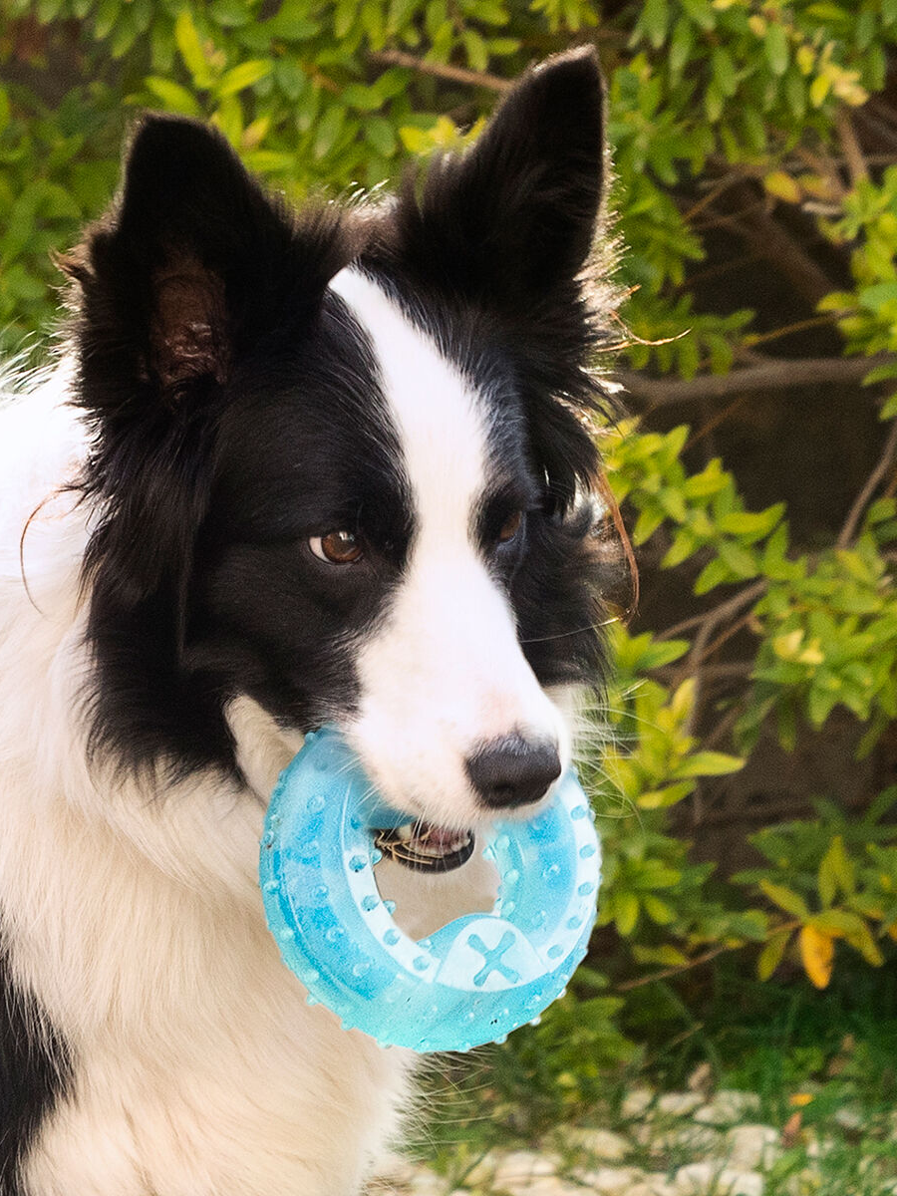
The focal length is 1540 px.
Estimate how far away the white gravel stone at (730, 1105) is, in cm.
379.5
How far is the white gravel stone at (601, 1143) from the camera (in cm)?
363.7
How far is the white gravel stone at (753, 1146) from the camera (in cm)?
357.2
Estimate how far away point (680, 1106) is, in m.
3.844
